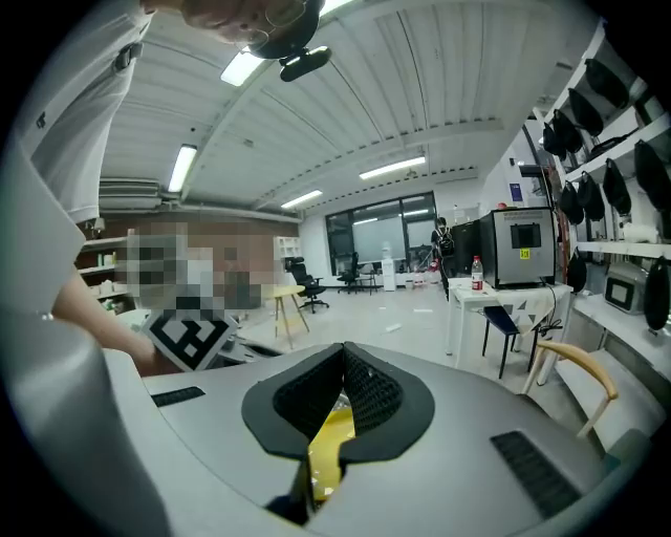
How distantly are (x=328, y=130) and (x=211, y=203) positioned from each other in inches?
127.66

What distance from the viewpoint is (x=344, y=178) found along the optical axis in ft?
11.275

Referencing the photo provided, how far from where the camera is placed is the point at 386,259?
397.0 centimetres

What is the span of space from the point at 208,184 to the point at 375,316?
13.469ft

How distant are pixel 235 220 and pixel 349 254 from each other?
11.190ft

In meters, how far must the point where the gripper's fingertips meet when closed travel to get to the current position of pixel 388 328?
2.186

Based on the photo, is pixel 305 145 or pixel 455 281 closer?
pixel 455 281

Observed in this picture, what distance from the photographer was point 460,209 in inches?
112.06

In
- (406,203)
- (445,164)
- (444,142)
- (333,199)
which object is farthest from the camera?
(333,199)

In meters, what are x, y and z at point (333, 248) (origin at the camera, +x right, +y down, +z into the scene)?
(-0.220, -0.651, 5.094)

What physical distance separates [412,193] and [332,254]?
116.88 inches

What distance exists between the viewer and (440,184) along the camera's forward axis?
3339 millimetres

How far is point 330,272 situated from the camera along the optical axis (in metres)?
5.037

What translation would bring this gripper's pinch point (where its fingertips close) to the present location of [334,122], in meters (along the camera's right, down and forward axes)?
(-0.071, -2.023, 1.584)

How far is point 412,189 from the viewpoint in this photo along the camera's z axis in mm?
3731

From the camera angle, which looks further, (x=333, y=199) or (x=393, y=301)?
(x=333, y=199)

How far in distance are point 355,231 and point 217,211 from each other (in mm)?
3787

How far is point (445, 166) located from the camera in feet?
9.251

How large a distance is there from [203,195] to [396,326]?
467.2 centimetres

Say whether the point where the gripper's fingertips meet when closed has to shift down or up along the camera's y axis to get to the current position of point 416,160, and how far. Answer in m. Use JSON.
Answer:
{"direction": "up", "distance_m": 1.800}

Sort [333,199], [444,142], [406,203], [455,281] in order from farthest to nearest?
[333,199], [406,203], [444,142], [455,281]

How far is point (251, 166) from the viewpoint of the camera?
7.647 ft

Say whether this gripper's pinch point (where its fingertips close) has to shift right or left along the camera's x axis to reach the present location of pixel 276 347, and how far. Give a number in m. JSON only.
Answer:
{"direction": "left", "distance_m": 0.823}

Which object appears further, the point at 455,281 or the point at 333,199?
the point at 333,199

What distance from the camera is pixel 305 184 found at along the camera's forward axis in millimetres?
3020

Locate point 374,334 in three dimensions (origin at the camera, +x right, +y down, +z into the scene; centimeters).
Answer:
(44.5, 86.3, 196.1)

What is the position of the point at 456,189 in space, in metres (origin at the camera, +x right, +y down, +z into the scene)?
(2.846, -1.940, 3.150)
